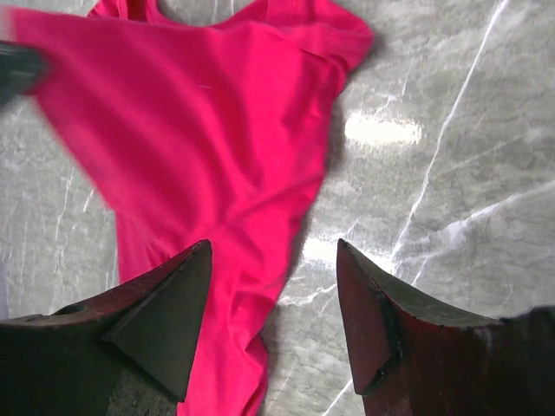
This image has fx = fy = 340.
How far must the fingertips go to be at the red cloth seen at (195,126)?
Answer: 0.129 metres
